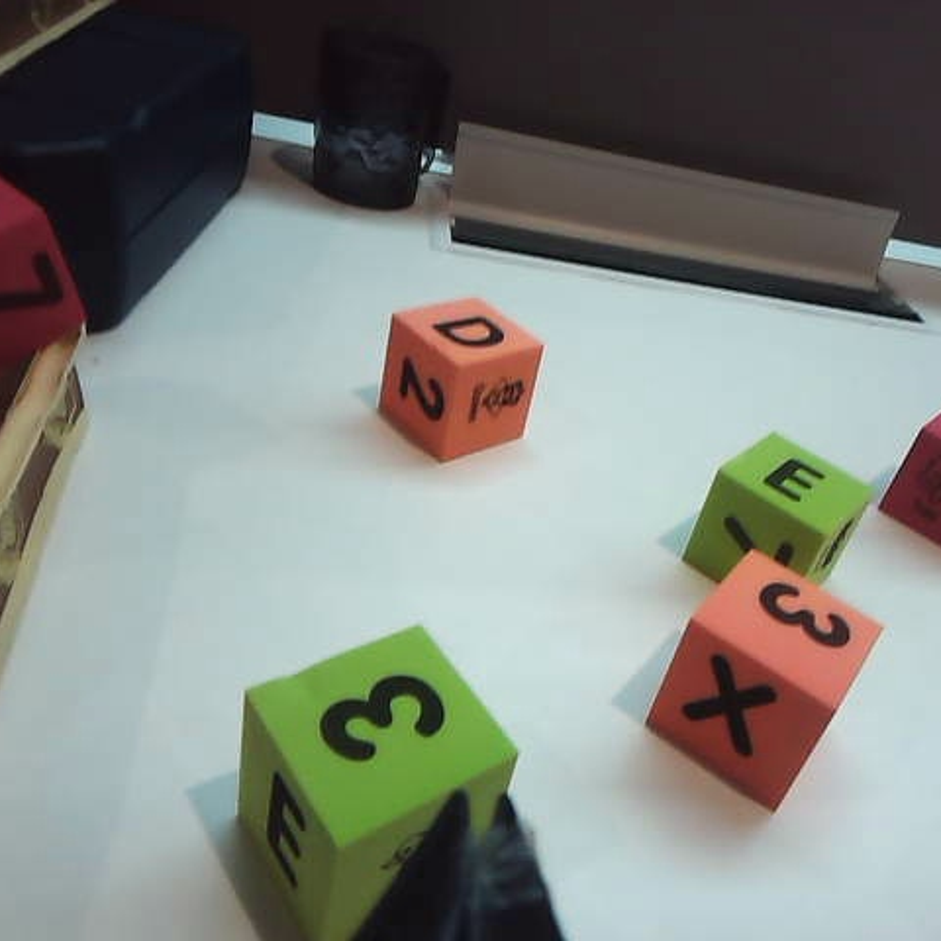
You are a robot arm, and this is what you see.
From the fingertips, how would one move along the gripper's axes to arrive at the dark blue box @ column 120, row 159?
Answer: 188 mm to the left, 10 mm up and 340 mm forward in the hand's frame.
